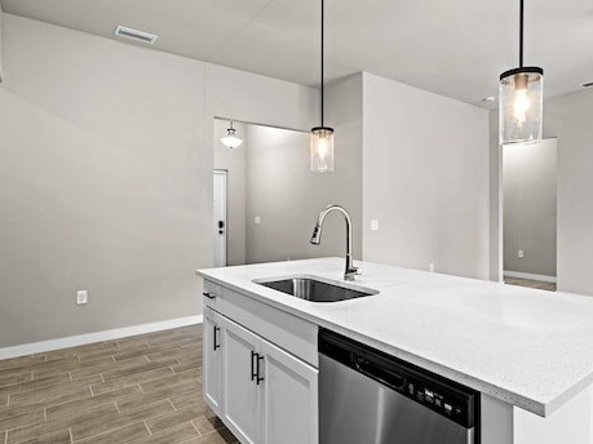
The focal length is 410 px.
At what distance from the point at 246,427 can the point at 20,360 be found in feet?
8.27

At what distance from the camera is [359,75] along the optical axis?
469cm

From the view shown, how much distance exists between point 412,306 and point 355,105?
358 cm

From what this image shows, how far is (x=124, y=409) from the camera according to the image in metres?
2.72

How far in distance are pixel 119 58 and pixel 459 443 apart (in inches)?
165

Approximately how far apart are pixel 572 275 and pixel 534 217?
216 centimetres

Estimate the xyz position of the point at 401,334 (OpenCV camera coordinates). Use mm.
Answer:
(326, 347, 1260)

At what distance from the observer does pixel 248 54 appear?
13.9 ft

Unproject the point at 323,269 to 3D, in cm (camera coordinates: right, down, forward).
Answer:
(18, 30, 262)

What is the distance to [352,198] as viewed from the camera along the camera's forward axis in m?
4.76

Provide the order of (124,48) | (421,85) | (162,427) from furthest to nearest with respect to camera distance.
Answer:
(421,85) → (124,48) → (162,427)

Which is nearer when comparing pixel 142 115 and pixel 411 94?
pixel 142 115

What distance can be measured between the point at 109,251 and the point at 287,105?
2630 mm

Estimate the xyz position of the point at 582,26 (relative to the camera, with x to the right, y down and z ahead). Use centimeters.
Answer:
(245, -168, 329)

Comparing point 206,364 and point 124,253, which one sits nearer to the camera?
point 206,364

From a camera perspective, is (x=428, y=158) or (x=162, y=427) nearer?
(x=162, y=427)

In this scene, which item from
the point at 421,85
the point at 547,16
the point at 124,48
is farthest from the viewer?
the point at 421,85

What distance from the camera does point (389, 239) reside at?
4.95 metres

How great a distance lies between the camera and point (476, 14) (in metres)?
3.21

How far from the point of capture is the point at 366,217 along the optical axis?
465 centimetres

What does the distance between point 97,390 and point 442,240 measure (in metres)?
4.42

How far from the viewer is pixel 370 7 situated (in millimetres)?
3140

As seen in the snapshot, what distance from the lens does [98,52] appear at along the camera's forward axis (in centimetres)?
388
